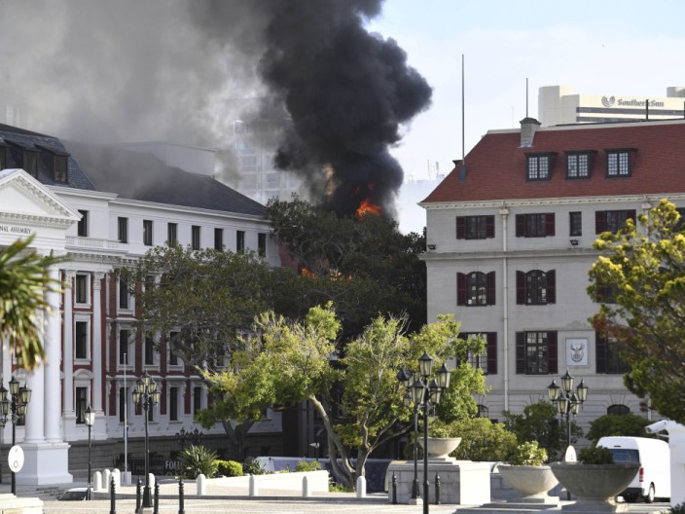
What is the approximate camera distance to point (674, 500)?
40.5m

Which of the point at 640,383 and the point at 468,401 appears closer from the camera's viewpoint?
the point at 640,383

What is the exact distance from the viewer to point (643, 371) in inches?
1530

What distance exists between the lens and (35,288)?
27.8m

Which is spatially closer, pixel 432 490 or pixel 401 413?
pixel 432 490

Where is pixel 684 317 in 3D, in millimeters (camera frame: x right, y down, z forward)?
(7946, 1413, 38970)

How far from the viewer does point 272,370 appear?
245ft

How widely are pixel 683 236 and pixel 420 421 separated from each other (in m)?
33.2

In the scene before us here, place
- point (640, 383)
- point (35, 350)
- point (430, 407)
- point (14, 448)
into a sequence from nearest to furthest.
1. point (35, 350)
2. point (640, 383)
3. point (14, 448)
4. point (430, 407)

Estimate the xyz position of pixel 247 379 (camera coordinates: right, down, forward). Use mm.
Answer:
(-4224, 5438, 74608)

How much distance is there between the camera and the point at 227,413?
7960 cm

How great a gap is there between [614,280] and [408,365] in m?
33.8

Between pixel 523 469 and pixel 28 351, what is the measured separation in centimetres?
2232

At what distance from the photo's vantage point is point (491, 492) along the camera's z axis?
59522 millimetres

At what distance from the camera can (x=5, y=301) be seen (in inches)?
1064

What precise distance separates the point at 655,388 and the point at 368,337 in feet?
125

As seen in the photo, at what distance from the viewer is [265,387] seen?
73.9 metres

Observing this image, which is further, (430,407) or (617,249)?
(430,407)

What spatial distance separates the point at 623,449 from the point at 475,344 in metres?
20.6

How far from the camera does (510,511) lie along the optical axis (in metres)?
44.4

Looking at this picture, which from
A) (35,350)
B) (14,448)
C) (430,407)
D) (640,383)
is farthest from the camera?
(430,407)

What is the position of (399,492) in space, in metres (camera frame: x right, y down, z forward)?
(1.92, 7.91, 56.41)

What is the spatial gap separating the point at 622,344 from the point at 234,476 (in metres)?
36.7
